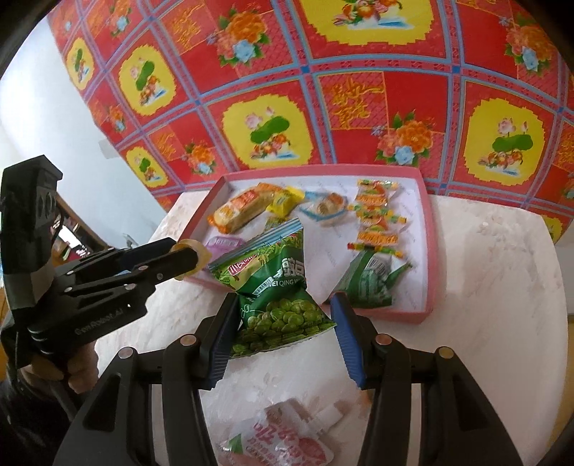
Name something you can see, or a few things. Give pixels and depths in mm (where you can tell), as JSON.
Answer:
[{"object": "crumpled green pea bag", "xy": [276, 286], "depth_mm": 107}, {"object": "pink-and-white pouch", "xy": [283, 441]}, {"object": "white table", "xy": [502, 322]}]

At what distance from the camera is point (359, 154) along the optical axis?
0.771 ft

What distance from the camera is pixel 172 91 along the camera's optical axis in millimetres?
216

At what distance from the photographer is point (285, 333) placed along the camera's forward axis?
102 millimetres

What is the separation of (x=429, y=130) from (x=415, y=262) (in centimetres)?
13.9

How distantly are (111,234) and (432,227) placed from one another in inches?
58.46

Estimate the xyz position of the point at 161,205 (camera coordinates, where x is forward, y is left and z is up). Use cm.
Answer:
(47.8, 31.3, 8.7)

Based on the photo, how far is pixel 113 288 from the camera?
96mm

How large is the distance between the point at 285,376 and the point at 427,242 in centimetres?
17.3

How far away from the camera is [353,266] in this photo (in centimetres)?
17.8

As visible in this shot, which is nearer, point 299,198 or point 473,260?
point 473,260

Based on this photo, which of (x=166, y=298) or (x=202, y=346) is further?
(x=166, y=298)

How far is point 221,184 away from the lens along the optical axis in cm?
32.1

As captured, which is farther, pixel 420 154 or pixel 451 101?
pixel 420 154

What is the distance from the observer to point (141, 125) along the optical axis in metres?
0.275

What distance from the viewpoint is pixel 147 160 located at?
34.9 cm

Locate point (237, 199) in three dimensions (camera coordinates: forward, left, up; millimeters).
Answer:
(283, 67, 54)

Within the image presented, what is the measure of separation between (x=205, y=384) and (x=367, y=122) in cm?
24.9
